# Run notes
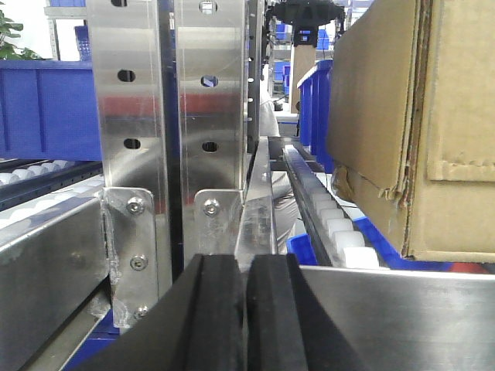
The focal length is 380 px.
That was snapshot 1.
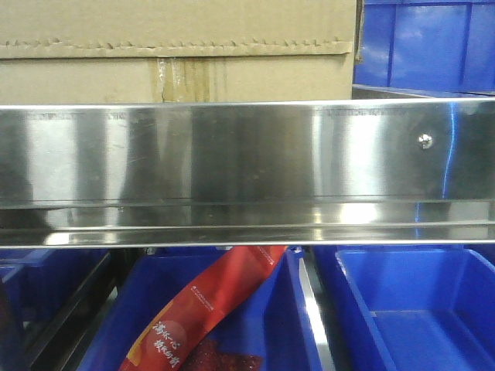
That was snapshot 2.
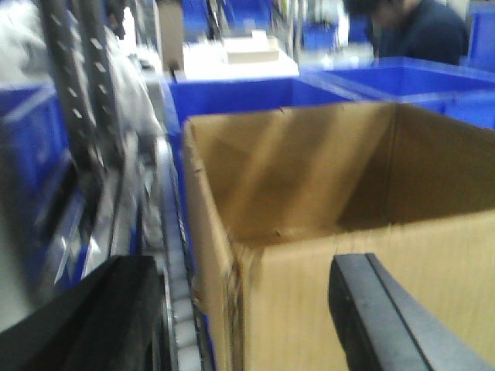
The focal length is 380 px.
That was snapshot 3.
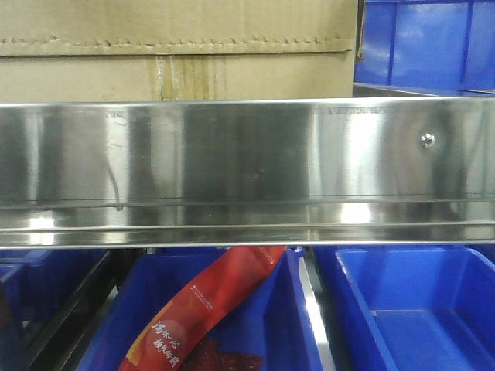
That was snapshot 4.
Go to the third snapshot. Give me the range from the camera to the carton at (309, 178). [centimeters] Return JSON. {"answer_cm": 58}
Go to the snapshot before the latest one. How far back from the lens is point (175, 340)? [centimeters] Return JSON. {"answer_cm": 43}
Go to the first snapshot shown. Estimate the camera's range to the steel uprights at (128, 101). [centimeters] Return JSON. {"answer_cm": 27}
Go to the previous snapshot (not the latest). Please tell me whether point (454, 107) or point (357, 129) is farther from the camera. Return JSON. {"answer": "point (454, 107)"}
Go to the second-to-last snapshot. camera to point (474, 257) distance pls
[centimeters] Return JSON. {"answer_cm": 26}
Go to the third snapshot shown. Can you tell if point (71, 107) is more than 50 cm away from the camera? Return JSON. {"answer": true}
